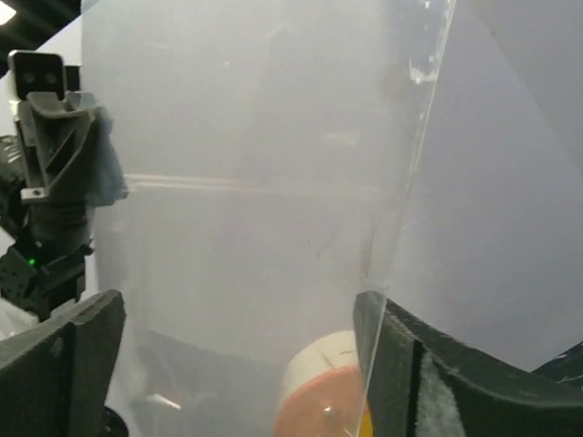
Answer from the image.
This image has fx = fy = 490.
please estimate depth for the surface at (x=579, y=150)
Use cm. roughly 82.8cm
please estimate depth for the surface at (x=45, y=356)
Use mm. roughly 90mm
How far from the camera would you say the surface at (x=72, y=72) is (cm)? roughly 43.5cm
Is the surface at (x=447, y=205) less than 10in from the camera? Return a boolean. false
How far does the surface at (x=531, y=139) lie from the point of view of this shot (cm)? roughly 84.7cm
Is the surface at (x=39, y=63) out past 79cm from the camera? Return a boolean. false
